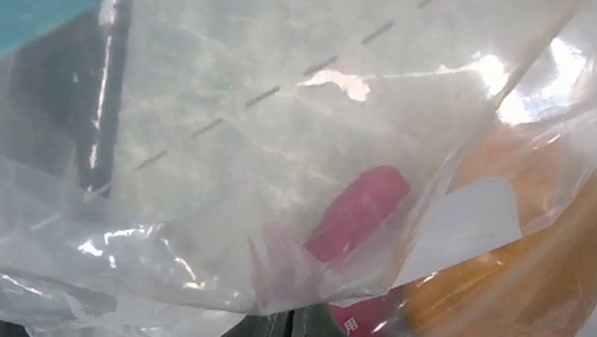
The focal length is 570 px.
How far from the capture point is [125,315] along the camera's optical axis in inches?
10.13

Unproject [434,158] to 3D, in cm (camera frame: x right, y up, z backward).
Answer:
(6.0, 0.4, -24.8)

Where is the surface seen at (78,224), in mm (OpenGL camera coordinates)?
(-107, -28, -278)

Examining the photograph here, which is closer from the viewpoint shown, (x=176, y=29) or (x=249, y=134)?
(x=249, y=134)

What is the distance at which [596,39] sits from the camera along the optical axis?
0.798 feet

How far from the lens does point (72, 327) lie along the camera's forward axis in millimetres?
268

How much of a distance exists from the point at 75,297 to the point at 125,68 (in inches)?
4.93

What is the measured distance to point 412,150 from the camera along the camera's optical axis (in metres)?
0.25

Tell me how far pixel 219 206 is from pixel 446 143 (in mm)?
109

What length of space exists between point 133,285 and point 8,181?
9.3cm

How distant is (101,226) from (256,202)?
0.08 meters

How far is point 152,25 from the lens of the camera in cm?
31.8

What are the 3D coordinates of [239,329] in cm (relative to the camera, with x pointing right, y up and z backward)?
(-1.1, -3.0, -10.3)

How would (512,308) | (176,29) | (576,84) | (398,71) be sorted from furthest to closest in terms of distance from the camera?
(176,29)
(398,71)
(576,84)
(512,308)

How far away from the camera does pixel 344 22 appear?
286 mm

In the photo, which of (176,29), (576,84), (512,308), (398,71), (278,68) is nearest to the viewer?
(512,308)

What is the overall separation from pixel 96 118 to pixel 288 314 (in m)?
0.23

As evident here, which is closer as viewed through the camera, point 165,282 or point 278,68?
point 165,282

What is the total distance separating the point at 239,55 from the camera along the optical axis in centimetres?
29.9

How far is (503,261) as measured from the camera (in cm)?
17.8

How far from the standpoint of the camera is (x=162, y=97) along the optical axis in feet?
1.00

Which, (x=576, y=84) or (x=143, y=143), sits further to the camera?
(x=143, y=143)

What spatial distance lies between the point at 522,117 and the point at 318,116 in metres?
0.09
